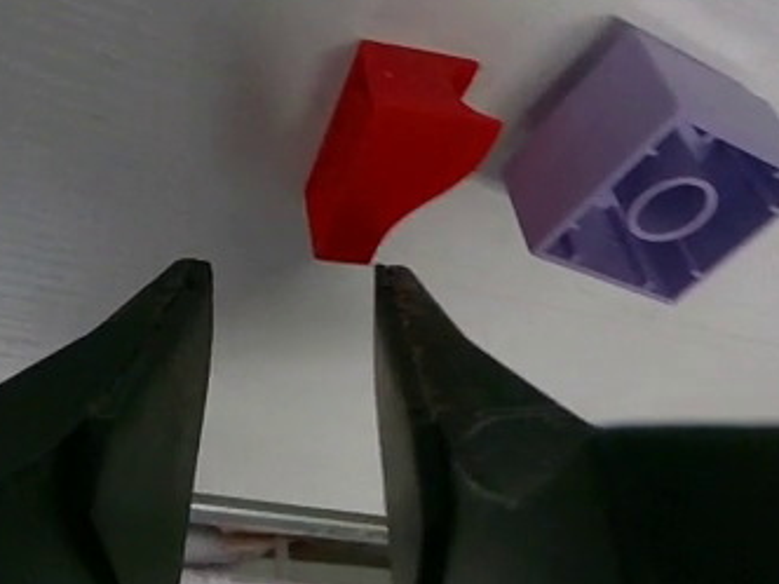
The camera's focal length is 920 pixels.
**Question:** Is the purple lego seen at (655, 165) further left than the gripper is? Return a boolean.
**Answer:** False

